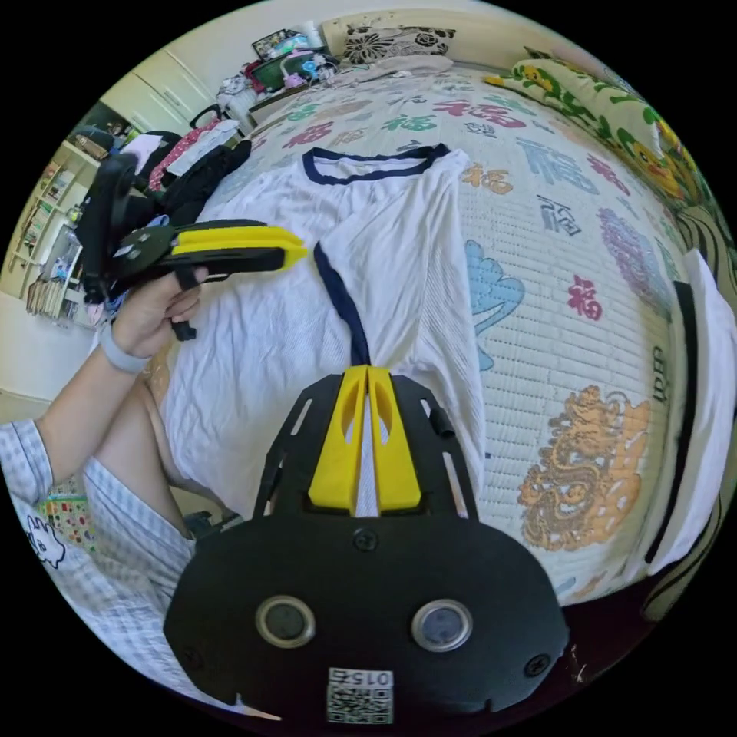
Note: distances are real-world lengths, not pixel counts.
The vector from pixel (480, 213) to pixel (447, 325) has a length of 14.0cm.
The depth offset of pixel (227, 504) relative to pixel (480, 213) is 3.2cm.
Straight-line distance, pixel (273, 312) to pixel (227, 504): 24.0cm.
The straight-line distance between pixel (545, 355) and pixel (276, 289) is 27.1cm.
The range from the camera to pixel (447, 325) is 16.8cm.
